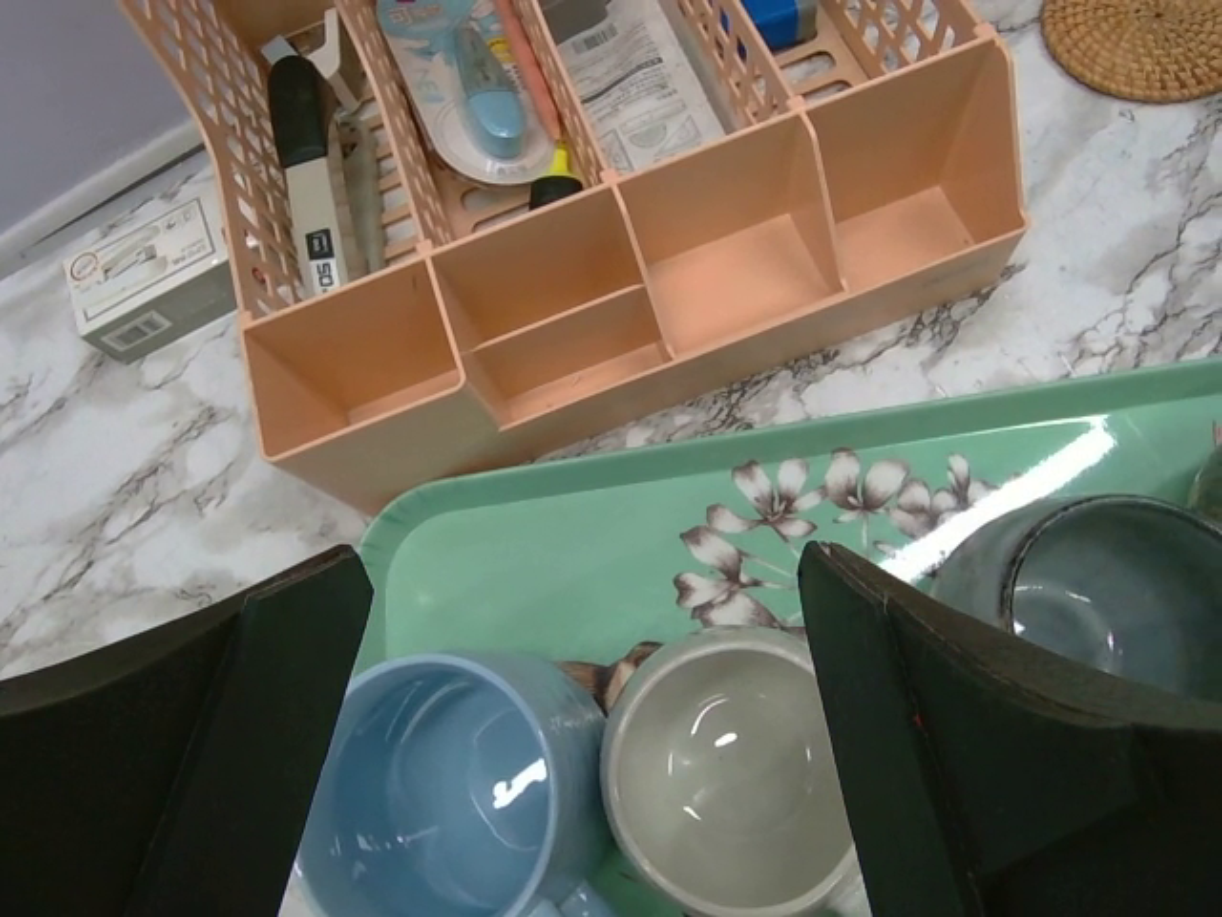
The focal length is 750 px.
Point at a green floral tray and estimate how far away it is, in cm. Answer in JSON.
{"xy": [583, 558], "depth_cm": 33.6}
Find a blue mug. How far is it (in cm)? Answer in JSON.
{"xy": [455, 807], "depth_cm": 31.0}
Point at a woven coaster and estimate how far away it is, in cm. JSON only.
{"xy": [1135, 48], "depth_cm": 37.7}
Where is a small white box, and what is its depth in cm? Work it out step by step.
Pixel: (146, 285)
Edges: (129, 230), (181, 334)
Size in pixels = √((181 − 129)² + (334 − 230)²) = 116 px
Physical size ≈ 6.0 cm
Depth = focal length × physical size ÷ size in pixels = 750 × 6.0 ÷ 116 = 38.8 cm
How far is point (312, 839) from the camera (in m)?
0.238
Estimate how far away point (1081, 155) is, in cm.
36.8
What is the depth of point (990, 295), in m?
0.352
